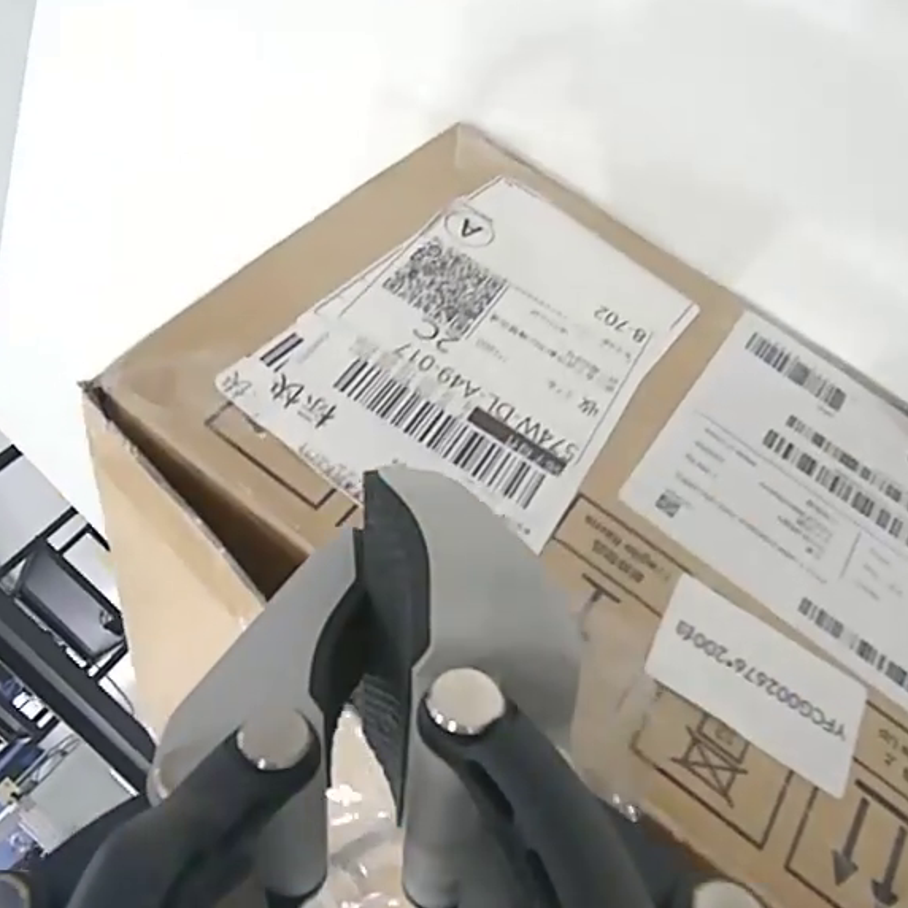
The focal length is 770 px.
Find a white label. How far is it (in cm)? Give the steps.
Position in the image: (489, 351)
Edge pixels: (351, 281), (597, 450)
Span in pixels = √((597 - 351)² + (450 - 281)²) = 298 px
True span ≈ 7.4 cm
Distance = focal length · true span / span in pixels = 770 · 7.4 / 298 = 19.1 cm
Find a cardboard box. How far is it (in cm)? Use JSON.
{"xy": [829, 619], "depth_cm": 17.6}
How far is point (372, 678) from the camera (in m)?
0.112
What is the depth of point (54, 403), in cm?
65.4
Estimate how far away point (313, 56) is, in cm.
27.4
